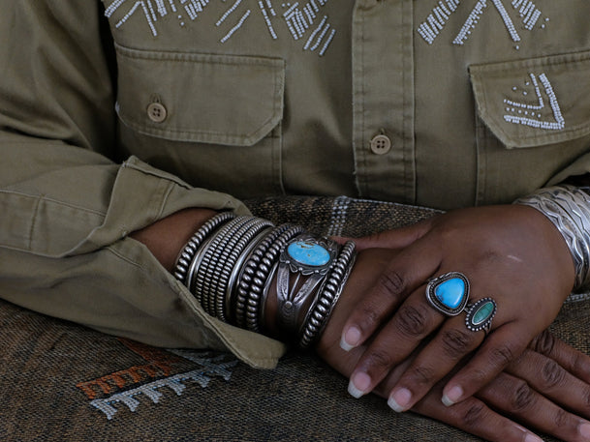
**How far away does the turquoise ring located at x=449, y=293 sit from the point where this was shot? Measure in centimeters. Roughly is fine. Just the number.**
52

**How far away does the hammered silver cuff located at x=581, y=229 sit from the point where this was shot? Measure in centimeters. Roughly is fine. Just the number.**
59

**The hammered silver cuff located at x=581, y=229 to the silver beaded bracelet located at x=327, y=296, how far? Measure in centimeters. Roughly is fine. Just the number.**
16

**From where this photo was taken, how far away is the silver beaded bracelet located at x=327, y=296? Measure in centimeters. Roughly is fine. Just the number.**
54

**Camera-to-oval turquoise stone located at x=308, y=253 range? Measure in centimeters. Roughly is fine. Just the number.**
55

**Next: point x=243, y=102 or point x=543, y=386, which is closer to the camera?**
point x=543, y=386

